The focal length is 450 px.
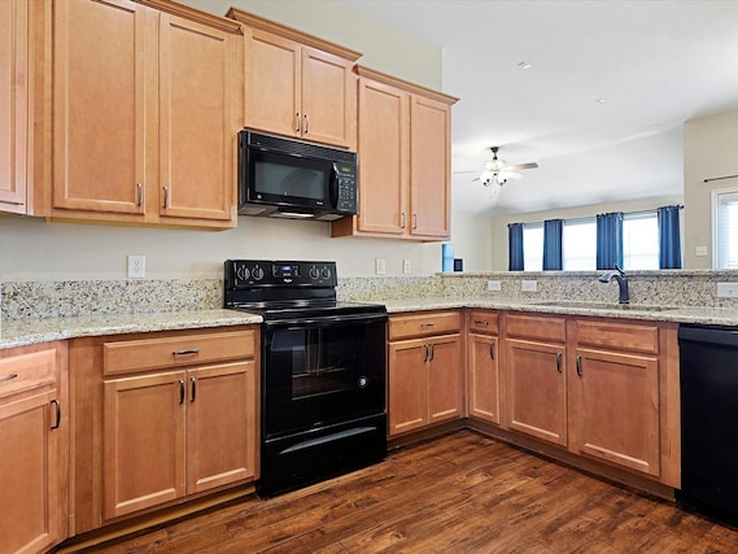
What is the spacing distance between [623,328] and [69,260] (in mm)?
2844

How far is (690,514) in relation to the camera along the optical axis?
2083mm

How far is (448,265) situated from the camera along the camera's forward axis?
7.94 meters

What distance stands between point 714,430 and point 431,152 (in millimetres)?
2357

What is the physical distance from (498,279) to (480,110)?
8.31 ft

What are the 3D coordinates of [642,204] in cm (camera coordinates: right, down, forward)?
(490, -130, 803)

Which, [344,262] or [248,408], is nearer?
[248,408]

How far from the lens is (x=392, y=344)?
274cm

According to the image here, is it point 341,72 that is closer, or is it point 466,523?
point 466,523

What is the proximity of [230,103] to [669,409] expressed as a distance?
272 centimetres

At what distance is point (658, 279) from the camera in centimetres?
273

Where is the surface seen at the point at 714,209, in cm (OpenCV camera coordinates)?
(414, -81, 538)

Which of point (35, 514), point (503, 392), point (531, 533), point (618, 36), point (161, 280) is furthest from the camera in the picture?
point (618, 36)

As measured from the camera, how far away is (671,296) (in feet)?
8.82

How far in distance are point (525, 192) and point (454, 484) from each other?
24.9 feet

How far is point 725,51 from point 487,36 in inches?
82.8

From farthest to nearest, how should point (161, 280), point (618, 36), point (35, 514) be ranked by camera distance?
point (618, 36) > point (161, 280) > point (35, 514)

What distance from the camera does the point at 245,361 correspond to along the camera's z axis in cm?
216

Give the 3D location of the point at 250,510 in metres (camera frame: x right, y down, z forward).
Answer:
(-0.56, 1.11, 2.11)

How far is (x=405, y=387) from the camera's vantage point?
2812 mm

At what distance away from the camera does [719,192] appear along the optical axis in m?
5.36

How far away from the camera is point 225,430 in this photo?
2.10 m
